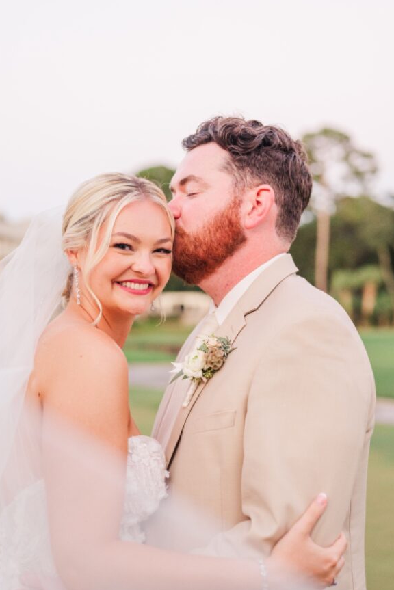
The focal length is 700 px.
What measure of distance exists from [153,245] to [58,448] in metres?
0.87

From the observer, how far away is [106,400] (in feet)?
7.54

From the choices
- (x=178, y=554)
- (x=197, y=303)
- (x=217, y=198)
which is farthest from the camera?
(x=197, y=303)

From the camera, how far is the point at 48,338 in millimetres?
2535

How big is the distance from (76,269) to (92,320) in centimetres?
24

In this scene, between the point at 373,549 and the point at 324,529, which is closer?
the point at 324,529

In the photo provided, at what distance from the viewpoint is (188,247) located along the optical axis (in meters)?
2.88

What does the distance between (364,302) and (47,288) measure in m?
41.1

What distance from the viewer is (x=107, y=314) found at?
2739 mm

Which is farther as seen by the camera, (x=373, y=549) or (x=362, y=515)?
(x=373, y=549)

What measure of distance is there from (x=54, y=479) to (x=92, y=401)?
0.30 m

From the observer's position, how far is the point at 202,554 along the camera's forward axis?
224 centimetres

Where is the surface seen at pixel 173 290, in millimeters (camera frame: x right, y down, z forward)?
(-1589, -277, 47163)

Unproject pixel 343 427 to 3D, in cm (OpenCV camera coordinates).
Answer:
(47, 43, 225)

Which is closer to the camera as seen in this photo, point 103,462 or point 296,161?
point 103,462

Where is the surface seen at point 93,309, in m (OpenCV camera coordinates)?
(-0.40, 0.06, 2.71)

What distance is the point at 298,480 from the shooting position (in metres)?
2.19

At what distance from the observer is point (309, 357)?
7.63 ft

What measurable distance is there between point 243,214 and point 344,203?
140 feet

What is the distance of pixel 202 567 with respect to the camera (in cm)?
218

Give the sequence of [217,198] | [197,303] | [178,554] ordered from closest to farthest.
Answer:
[178,554] → [217,198] → [197,303]

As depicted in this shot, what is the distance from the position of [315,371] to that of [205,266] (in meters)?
0.80

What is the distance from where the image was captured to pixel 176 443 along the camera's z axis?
100 inches
